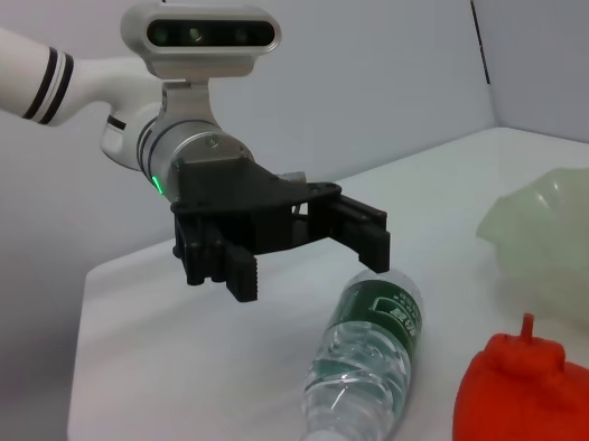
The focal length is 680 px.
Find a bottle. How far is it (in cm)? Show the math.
Location: (361, 373)
Edges: (318, 348), (410, 367)
Apparent size = sqrt((410 - 318)^2 + (367 - 348)^2) = 94 px
Physical size: about 5.7 cm
Depth = focal length * physical size / apparent size = 680 * 5.7 / 94 = 41.2 cm
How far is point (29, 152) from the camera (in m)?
0.835
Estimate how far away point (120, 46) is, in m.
0.840
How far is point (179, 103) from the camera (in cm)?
44.2
